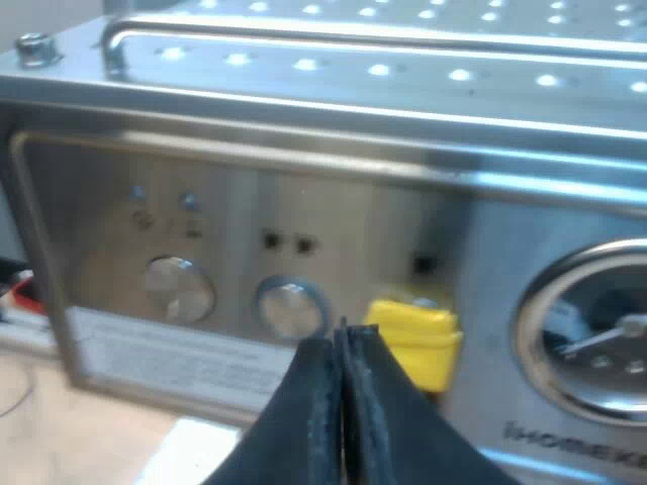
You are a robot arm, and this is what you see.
Q1. Work out which of the point at (16, 277) and the point at (623, 345) is closer to the camera. Answer in a sentence.
A1. It's the point at (623, 345).

Q2. Quick one: depth of the point at (548, 186)? Tell me briefly.
A2. Depth: 0.118 meters.

Q3. Compare the depth of the point at (418, 344) and the point at (607, 118). Which is farther? Answer in a sentence.
A3. The point at (418, 344) is deeper.

Q4. Say the depth of the point at (66, 85). Tell me briefly.
A4. 0.139 meters, roughly.

Q5. Range to the point at (416, 124)? Tell me briefly.
A5. Roughly 0.120 meters.

Q6. how far apart the point at (416, 124) and the point at (66, 85)
Answer in a sentence.
A6. They're about 0.079 meters apart.

Q7. Measure the straight-line distance from the point at (16, 277) to the point at (418, 344). Tell me briefly.
A7. Estimated: 0.587 meters.

